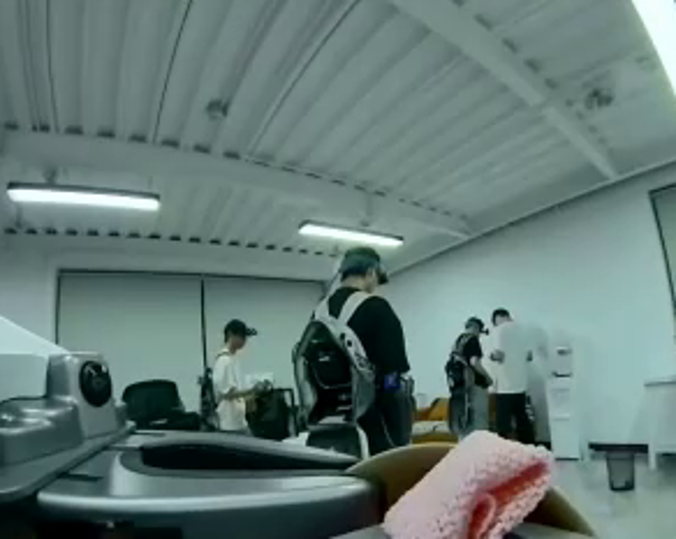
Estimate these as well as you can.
<question>how much behind the surface at (517,77) is the surface at (410,338)
No need to be exact. Spell it out.</question>
<answer>Three hundred eleven centimetres.</answer>
<question>Depth to the surface at (542,334), please. No need to be exact. Spell it out.</question>
<answer>Three hundred twenty-three centimetres.</answer>
<question>Find the depth of the surface at (621,366). No need to be exact. Spell it out.</question>
<answer>Two hundred forty-seven centimetres.</answer>
<question>Say the depth of the surface at (371,54). No need to be exact. Spell it out.</question>
<answer>Two hundred three centimetres.</answer>
<question>Camera-to-surface at (572,288) range? No need to be exact. Spell it out.</question>
<answer>Three hundred six centimetres.</answer>
<question>In three-dimensional space, how far apart are the surface at (517,77) and the surface at (371,54)? No need to be exact. Spell it out.</question>
<answer>Eighty-seven centimetres.</answer>
